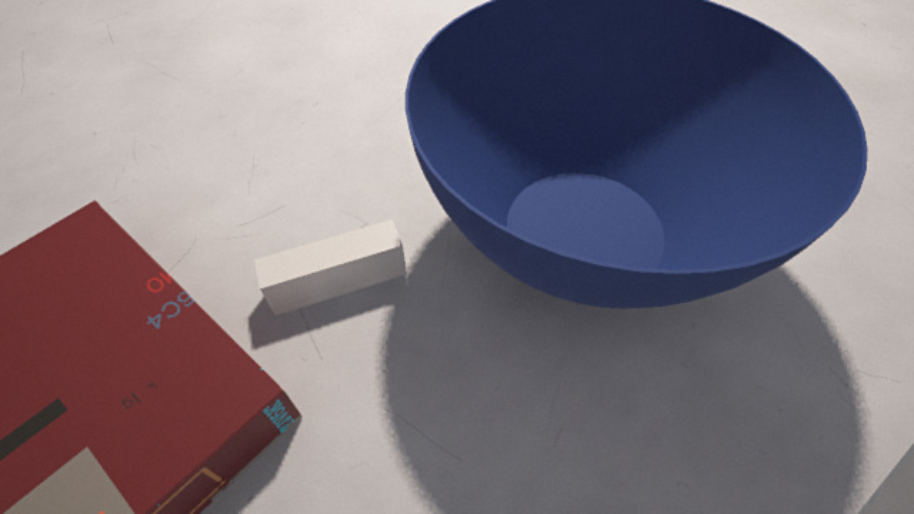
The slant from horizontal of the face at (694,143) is 56°.
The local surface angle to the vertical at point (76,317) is 90°.
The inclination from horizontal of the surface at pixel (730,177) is 56°.
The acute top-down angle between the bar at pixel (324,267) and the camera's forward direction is 69°.
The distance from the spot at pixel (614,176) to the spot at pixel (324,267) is 169 mm.
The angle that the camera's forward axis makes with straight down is 36°.
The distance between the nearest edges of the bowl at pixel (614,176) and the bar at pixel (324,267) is 31 mm.
